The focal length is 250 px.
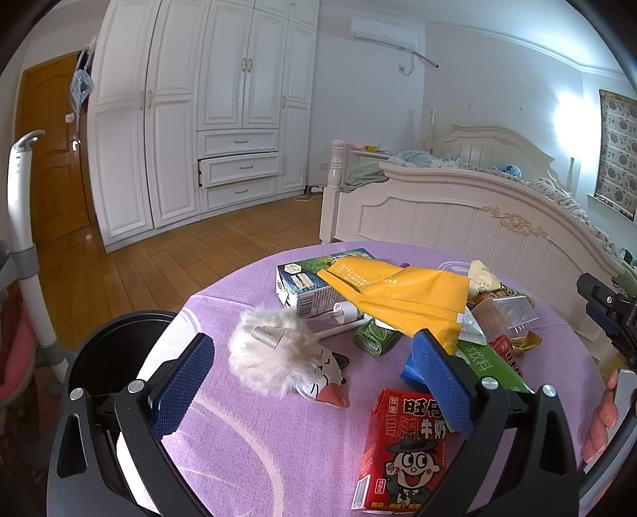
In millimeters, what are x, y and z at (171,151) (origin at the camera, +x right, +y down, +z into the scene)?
(-1083, -865, 1493)

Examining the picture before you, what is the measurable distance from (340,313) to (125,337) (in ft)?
1.290

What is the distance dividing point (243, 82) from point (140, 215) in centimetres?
142.9

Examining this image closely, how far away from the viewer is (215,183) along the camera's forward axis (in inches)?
73.68

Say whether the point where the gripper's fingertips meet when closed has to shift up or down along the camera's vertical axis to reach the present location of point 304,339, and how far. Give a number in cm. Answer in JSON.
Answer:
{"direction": "down", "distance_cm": 2.1}

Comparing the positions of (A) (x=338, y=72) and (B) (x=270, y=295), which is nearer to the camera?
(B) (x=270, y=295)

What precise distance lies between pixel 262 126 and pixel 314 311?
231.3 centimetres

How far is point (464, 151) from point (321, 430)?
3.204 metres

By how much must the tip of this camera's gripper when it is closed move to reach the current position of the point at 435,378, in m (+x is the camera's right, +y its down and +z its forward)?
(0.049, 0.011, -0.048)

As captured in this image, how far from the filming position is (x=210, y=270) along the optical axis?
1.314 m

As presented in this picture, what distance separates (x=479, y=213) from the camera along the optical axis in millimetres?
875

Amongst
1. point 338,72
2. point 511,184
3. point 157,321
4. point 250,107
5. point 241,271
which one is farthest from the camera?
point 338,72

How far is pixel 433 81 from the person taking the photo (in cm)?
218.8

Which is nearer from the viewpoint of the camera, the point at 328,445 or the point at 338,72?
the point at 328,445

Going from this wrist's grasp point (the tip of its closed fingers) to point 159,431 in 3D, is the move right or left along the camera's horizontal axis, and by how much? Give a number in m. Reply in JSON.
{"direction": "left", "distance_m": 0.050}

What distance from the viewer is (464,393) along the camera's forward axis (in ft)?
0.202

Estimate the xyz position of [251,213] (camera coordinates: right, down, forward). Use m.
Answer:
(-0.572, -0.470, 2.155)

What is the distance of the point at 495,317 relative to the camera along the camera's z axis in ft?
0.599

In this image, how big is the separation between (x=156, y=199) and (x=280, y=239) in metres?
1.041

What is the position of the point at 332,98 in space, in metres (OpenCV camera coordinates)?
(0.220, -1.954, 2.380)

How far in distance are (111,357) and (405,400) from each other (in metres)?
0.473

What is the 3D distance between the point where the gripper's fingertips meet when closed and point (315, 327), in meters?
0.116

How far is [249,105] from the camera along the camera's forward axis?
182.8 cm

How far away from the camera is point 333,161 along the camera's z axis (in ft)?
4.073

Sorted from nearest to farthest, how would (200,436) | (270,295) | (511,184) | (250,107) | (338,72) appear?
(200,436)
(270,295)
(511,184)
(250,107)
(338,72)

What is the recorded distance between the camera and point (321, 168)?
2.823 m

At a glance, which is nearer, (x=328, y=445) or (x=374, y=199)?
(x=328, y=445)
